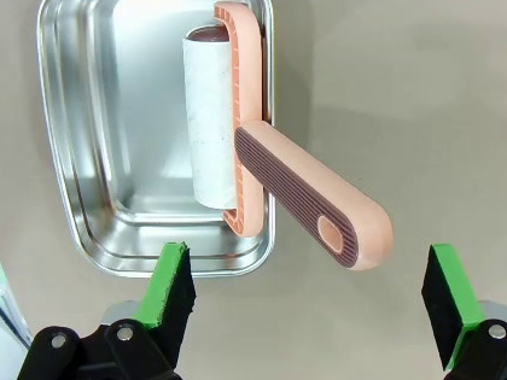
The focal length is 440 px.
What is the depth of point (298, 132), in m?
0.292
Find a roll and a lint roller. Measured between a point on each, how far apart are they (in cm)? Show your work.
Roll: pixel (208, 44), depth ~ 21.5 cm
Lint roller: pixel (342, 217), depth ~ 14.0 cm
Difference in the image plane ~ 9.9 cm
Depth difference = 21.5 - 14.0 = 7.5 cm
Distance = sqrt(difference in the image plane**2 + depth difference**2) = sqrt(9.9**2 + 7.5**2) = 12.4 cm
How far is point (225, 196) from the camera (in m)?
0.248
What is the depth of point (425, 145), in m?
0.307
